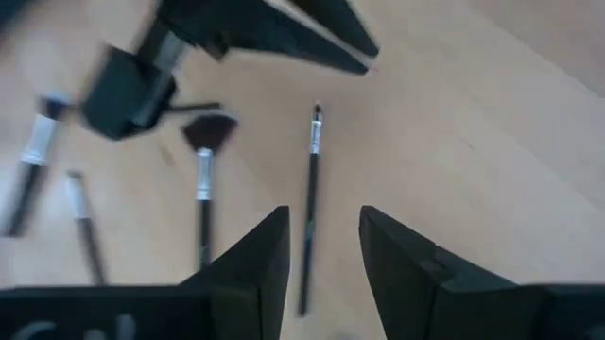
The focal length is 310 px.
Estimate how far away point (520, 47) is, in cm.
20.5
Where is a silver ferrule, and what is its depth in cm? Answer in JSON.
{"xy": [204, 152], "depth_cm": 26.2}
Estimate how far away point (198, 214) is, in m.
0.250
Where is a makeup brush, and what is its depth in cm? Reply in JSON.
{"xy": [209, 130], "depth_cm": 26.5}
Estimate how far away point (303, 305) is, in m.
0.211
